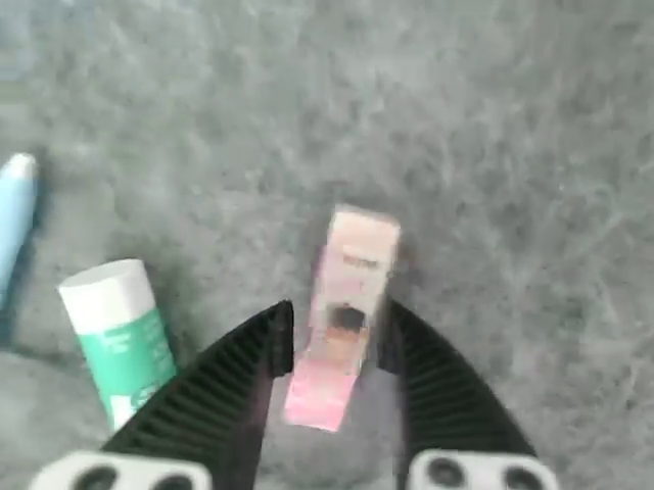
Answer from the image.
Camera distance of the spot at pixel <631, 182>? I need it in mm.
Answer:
129
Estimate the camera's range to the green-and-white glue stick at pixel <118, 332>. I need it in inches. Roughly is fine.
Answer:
5
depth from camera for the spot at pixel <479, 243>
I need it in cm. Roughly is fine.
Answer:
13
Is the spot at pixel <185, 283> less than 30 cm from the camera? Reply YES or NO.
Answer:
YES
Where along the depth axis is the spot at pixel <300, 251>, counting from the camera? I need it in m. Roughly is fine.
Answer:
0.13
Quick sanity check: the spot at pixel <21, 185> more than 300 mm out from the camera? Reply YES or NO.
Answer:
NO
